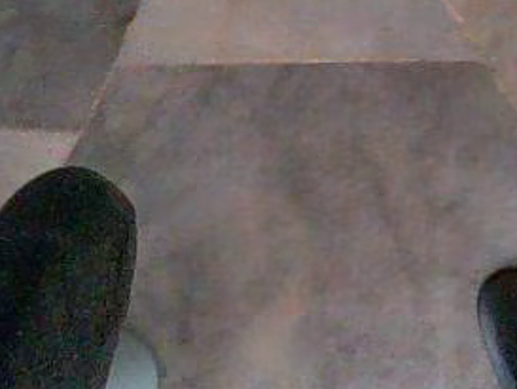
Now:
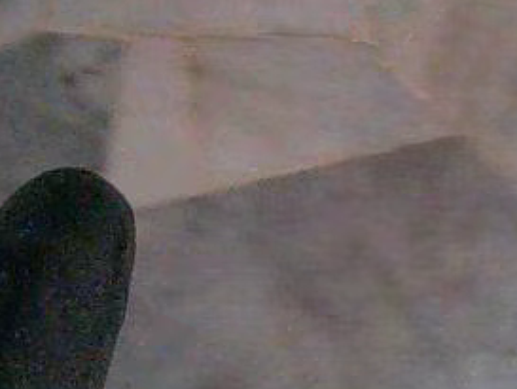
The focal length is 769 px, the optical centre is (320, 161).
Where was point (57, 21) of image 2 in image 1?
out of view
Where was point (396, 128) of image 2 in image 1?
[424, 42]
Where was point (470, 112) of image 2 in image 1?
[498, 43]
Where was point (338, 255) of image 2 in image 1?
[337, 152]
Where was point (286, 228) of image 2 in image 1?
[294, 116]
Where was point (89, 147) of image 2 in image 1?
out of view
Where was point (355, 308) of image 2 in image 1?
[341, 207]
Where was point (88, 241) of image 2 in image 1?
on the gripper
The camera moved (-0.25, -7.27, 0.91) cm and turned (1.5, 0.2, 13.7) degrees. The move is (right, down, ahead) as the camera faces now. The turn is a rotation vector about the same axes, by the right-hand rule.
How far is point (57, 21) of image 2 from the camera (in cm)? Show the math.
In image 1: out of view, so can't triangulate
Depth ≈ 69.1 cm
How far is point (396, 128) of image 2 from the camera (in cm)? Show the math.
In image 1: (424, 42)
Lens distortion: small
Without the rotation = (424, 42) rotated by (-1.5, -0.2, -13.7) degrees = (392, 42)
Parallax in y = 42 - 128 = -86 px
Pixels from centre = 42 - 161 = -119 px
Depth = (focal length * move down - pixels from centre * move ahead) / parallax = (769 * (-7.27) - (-119) * 0.91) / (-86) = (-5590.63 - (-108.29)) / (-86) = -5482.34 / (-86) = 63.7 cm
